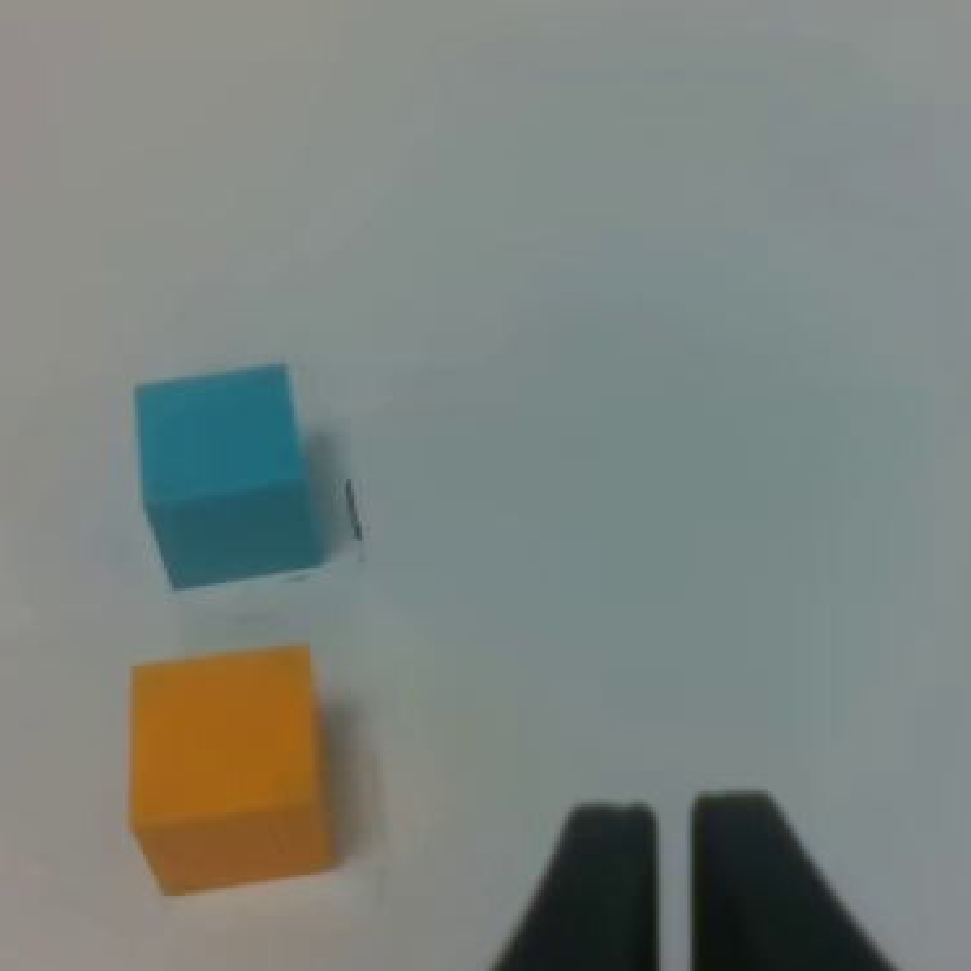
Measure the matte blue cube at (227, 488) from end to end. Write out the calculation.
Actual size: about 5.4 cm
Edge pixels: (208, 376), (242, 576)
Apparent size = sqrt((242 - 208)^2 + (576 - 376)^2) = 203 px
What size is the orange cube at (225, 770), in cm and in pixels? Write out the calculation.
Actual size: about 5.2 cm
Edge pixels: (210, 656), (240, 880)
Apparent size = sqrt((240 - 210)^2 + (880 - 656)^2) = 226 px
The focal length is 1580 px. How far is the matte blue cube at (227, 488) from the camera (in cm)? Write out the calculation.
Depth = focal length * actual size / apparent size = 1580 * 5.4 / 203 = 42.0 cm
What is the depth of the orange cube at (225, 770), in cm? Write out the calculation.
Depth = focal length * actual size / apparent size = 1580 * 5.2 / 226 = 36.4 cm
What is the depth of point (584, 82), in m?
0.57
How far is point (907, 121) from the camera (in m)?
0.57
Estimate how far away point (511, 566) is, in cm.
43.7
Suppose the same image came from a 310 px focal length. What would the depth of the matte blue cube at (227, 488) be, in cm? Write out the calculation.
Depth = focal length * actual size / apparent size = 310 * 5.4 / 203 = 8.2 cm
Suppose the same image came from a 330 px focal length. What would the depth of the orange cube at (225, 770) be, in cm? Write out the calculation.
Depth = focal length * actual size / apparent size = 330 * 5.2 / 226 = 7.6 cm
